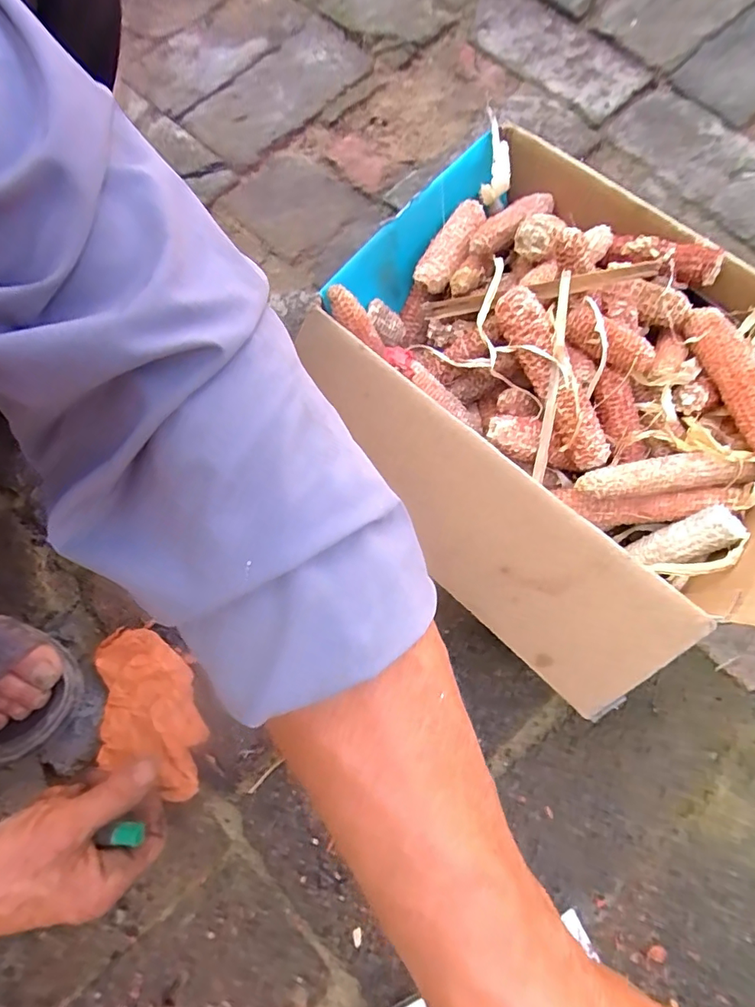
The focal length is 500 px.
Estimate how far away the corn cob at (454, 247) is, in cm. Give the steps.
Edge pixels: (478, 200), (420, 287)
Actual size ≈ 8.3 cm
Size in pixels = √((478 - 420)² + (287 - 200)²) = 105 px
Depth = focal length × actual size / size in pixels = 500 × 8.3 / 105 = 39.5 cm
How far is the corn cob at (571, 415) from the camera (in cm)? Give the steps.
Edge pixels: (508, 289), (595, 468)
Actual size ≈ 14.1 cm
Size in pixels = √((595 - 508)² + (468 - 289)²) = 199 px
Depth = focal length × actual size / size in pixels = 500 × 14.1 / 199 = 35.4 cm
